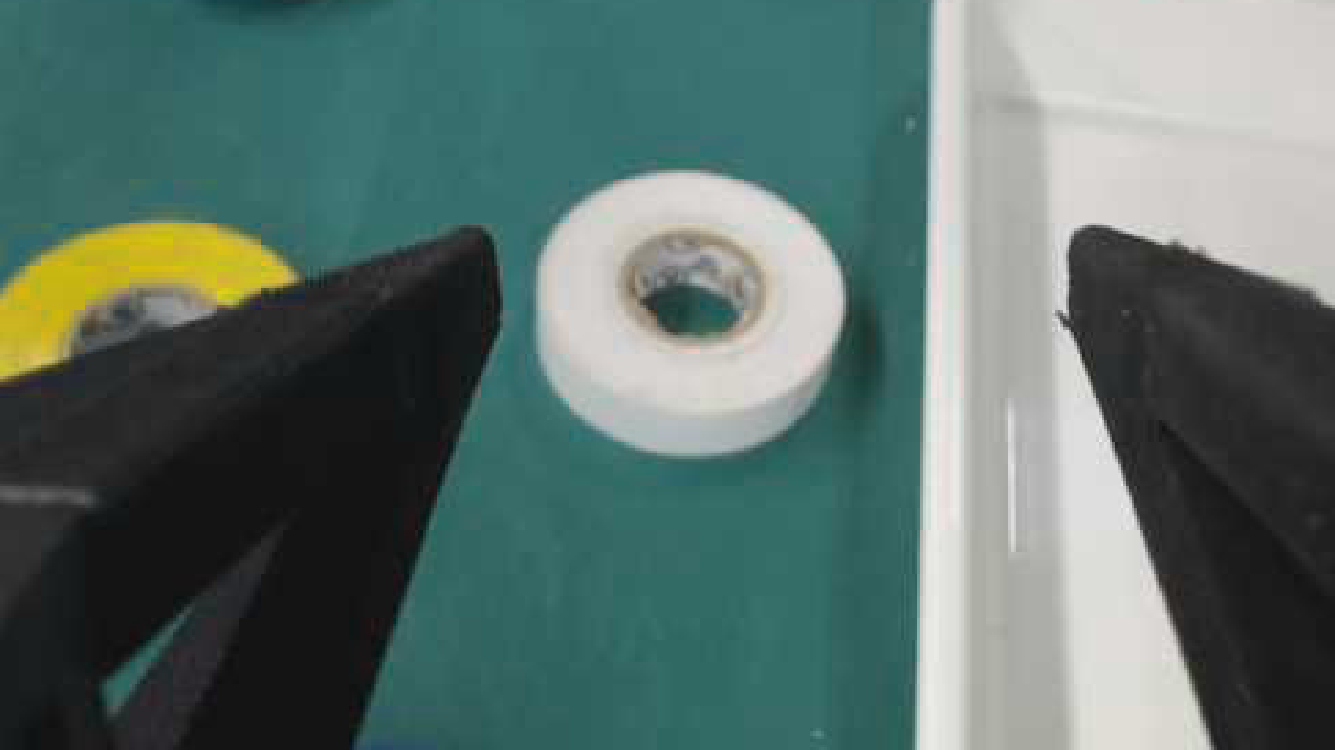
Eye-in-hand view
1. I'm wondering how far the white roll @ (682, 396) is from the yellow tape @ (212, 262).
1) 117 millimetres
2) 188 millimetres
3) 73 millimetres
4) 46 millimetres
1
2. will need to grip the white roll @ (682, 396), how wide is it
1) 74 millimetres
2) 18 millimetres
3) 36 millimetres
1
